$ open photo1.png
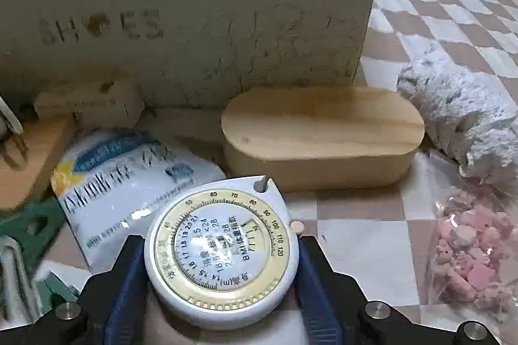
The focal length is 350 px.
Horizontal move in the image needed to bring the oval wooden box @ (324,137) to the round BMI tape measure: left.
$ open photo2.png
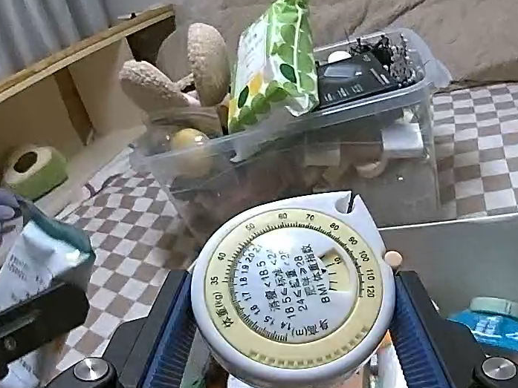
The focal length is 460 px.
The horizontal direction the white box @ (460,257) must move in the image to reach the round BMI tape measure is left.
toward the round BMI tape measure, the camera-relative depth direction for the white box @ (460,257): closer
